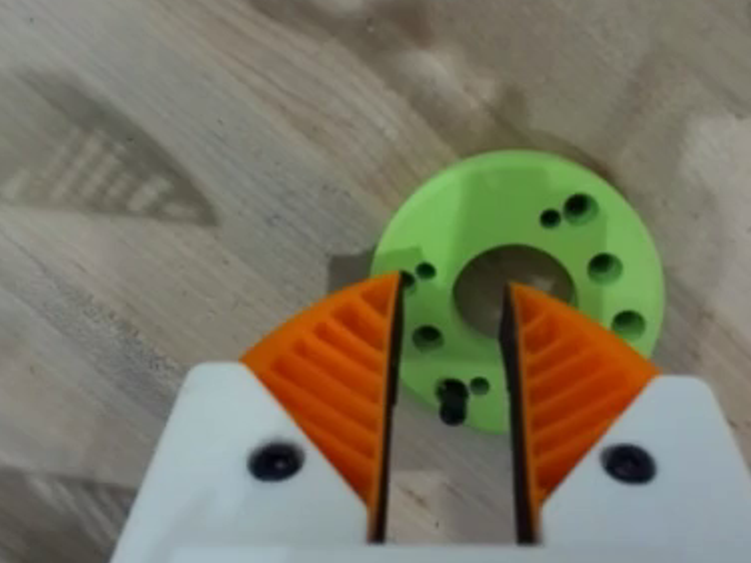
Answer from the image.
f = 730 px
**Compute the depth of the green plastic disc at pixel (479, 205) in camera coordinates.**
Approximately 21.4 cm.

